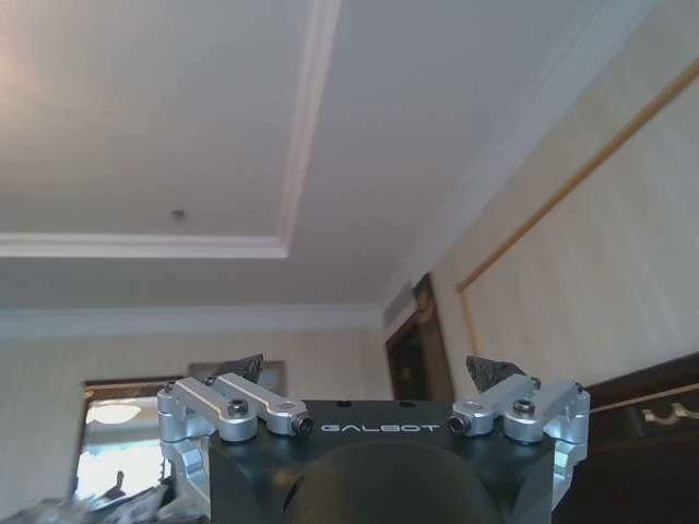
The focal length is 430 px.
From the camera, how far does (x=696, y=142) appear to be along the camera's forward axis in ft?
4.12
